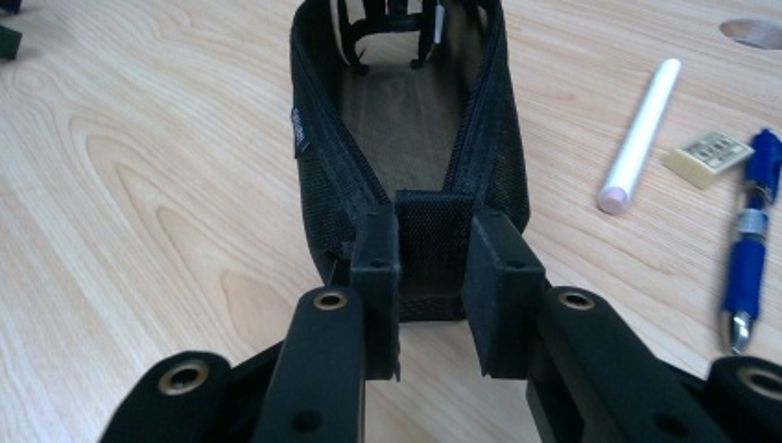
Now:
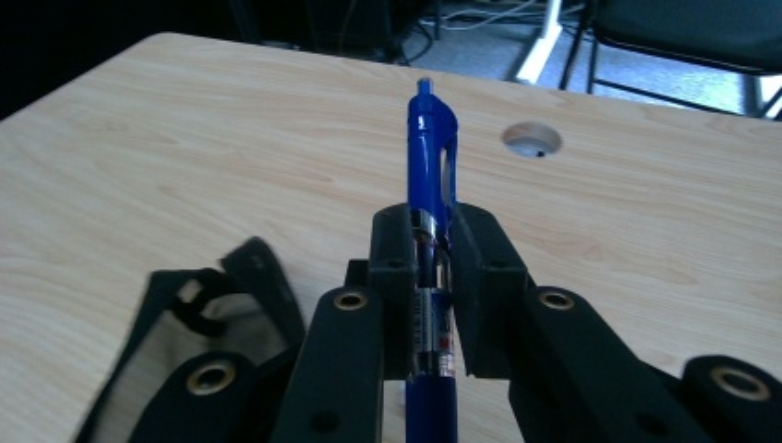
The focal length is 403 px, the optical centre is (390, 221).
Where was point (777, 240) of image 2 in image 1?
out of view
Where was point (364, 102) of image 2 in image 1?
out of view
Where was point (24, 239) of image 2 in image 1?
[216, 19]
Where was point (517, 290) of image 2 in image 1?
on the gripper
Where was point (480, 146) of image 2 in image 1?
[691, 30]
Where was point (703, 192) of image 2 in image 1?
out of view
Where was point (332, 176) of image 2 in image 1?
[521, 26]
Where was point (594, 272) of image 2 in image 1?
out of view
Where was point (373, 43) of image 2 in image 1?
out of view
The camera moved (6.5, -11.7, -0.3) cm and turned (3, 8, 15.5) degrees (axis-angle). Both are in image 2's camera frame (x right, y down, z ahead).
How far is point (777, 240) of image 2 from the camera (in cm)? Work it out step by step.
In image 1: out of view, so can't triangulate
Estimated depth ≈ 25.7 cm
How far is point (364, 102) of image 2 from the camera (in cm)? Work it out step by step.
In image 1: out of view, so can't triangulate
Estimated depth ≈ 40.8 cm
